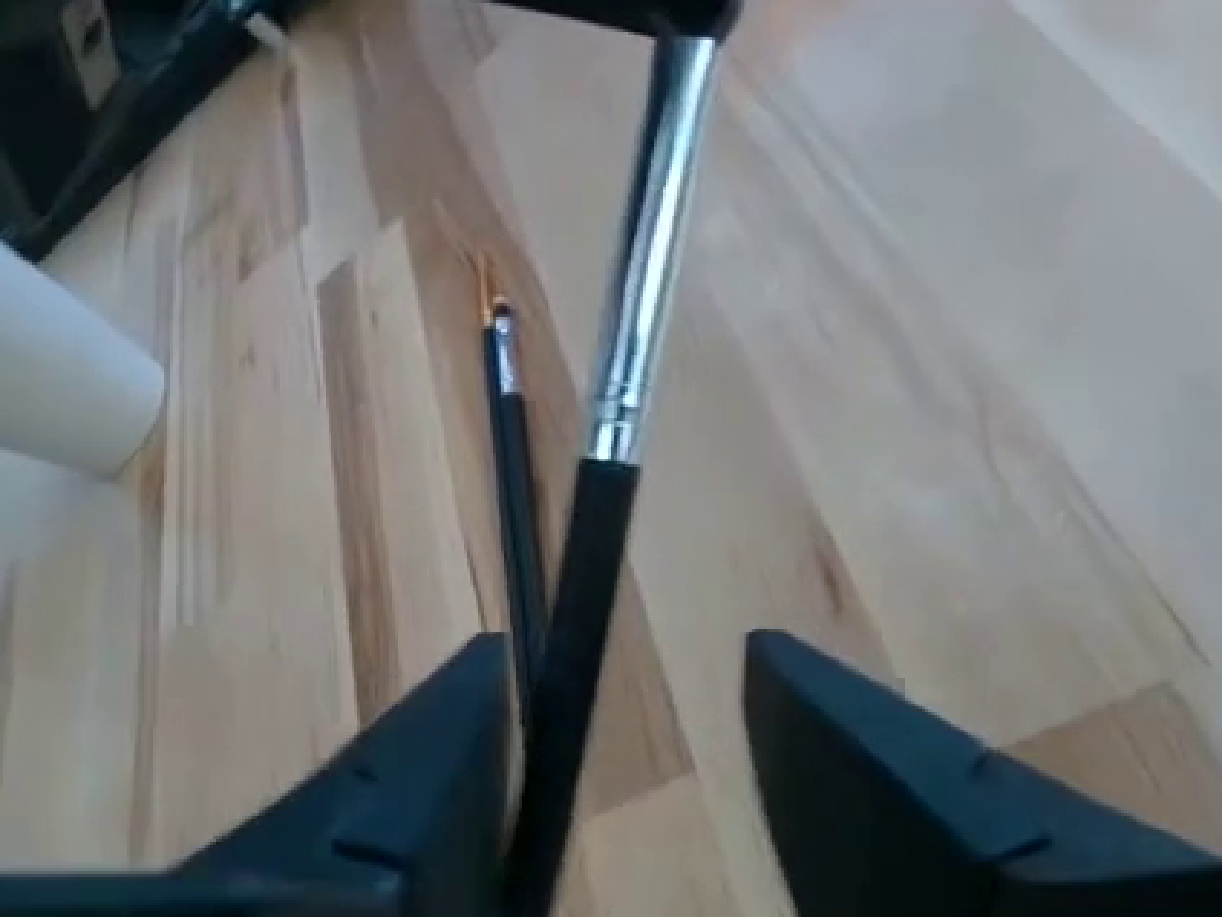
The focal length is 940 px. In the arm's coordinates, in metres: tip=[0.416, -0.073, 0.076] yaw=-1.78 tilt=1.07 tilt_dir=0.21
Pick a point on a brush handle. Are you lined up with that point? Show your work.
Brush handle: at (566, 690)
Where the gripper would land if it went straight down: (645, 664)
Gap right in the picture ≈ 0.000 m
Gap up in the picture ≈ -0.008 m
Picture right, in the arm's axes = (cos(yaw), sin(yaw)) = (cos(-1.78), sin(-1.78)) = (-0.208, -0.978)
Picture up, in the arm's axes = (-sin(yaw), cos(yaw)) = (0.978, -0.208)
Move = gap right × picture right + gap up × picture up = 0.000 × (-0.208, -0.978) + (-0.008) × (0.978, -0.208) = (-0.008, 0.002) m
New position = tip + move = (0.416, -0.073) + (-0.008, 0.002) = (0.408, -0.071) m
Distance to move = √((-0.008)² + 0.002²) = 0.008 m
Lined up (within 0.02 m)? 0.008 < 0.02, so yes
